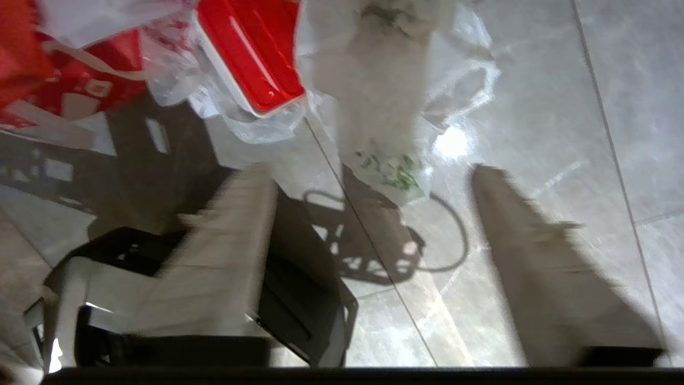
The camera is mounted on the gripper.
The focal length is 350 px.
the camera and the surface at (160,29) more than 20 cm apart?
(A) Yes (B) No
A
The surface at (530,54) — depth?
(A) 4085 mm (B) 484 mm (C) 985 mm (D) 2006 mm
B
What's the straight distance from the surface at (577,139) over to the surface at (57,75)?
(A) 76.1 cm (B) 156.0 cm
A
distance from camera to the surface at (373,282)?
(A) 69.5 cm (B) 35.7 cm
A
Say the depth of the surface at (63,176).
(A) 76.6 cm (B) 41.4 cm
A
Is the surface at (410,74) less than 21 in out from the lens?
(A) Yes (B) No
A
